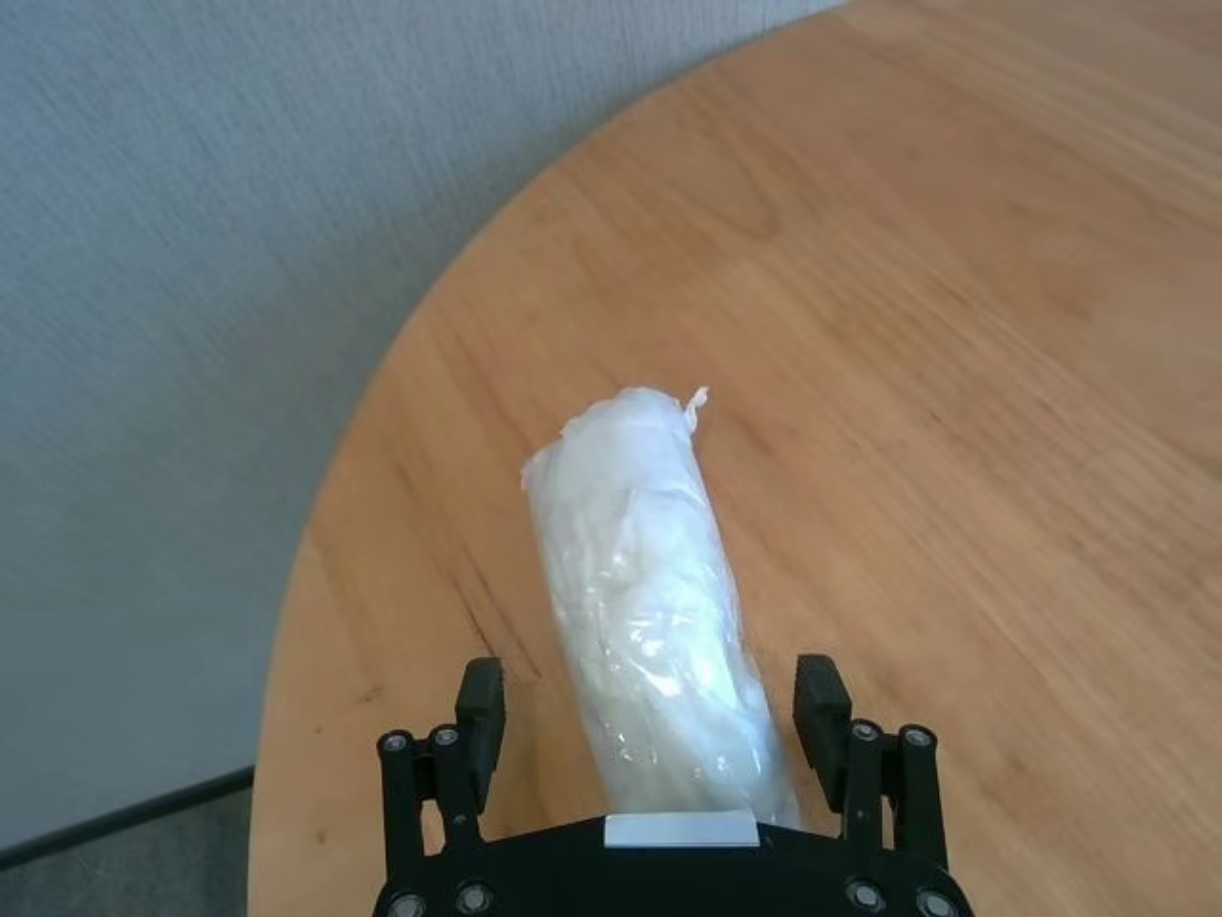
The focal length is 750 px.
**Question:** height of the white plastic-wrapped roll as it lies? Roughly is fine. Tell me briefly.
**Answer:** The white plastic-wrapped roll stands 5 cm high.

